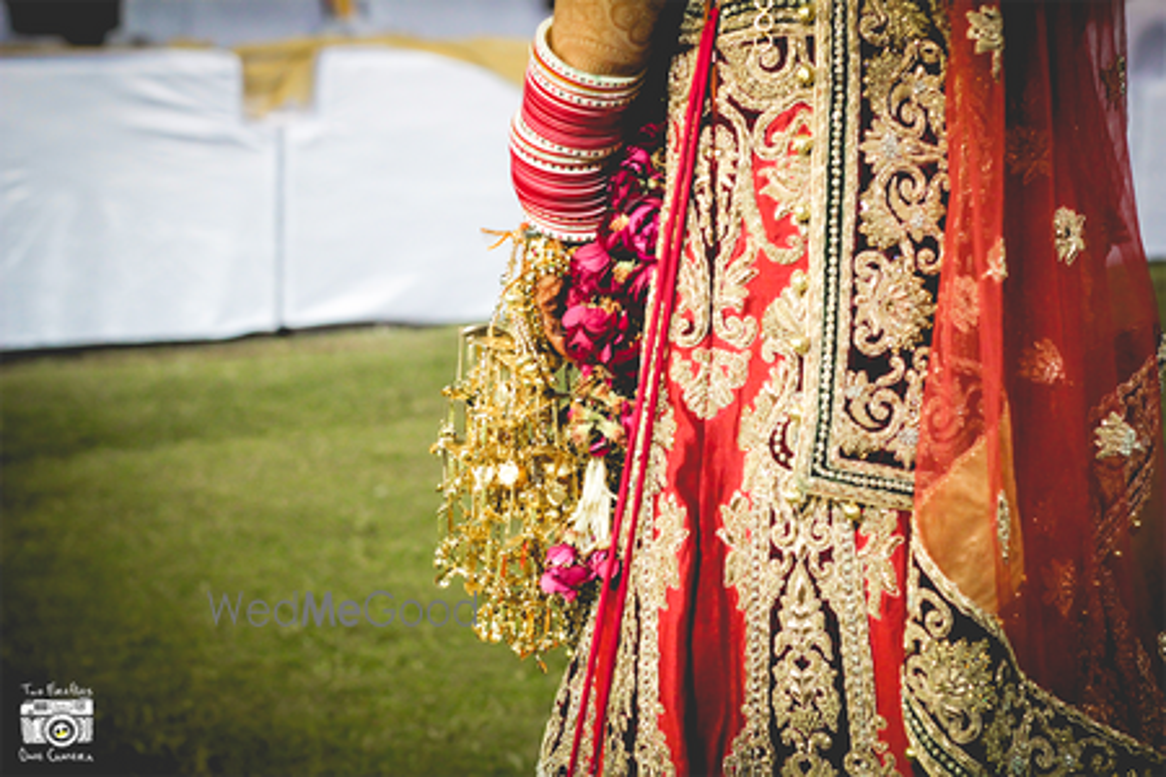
object width the stack of red bangles at (566, 143):
0.063 m
the stack of red bangles at (566, 143) range from camera:
0.960 m
the floral garland at (605, 358) max extent:
0.297 m
viewer distance to the floral garland at (605, 358):
1.009 m
Euclidean the floral garland at (605, 358)–the stack of red bangles at (566, 143):
0.137 m
the stack of red bangles at (566, 143) real-world length:
0.128 m
